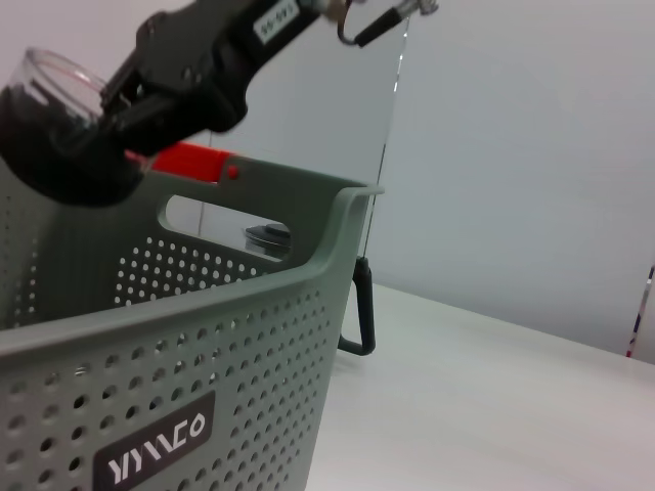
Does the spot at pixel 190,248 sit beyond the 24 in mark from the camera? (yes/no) no
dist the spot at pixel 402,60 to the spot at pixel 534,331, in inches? roughly 16.6 in
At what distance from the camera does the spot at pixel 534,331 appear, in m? Approximately 0.813 m.
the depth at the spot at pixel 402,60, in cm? 90.0 cm, roughly.
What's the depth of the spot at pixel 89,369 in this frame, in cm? Roughly 18.5 cm.
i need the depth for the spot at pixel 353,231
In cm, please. Maybe 32.6 cm.
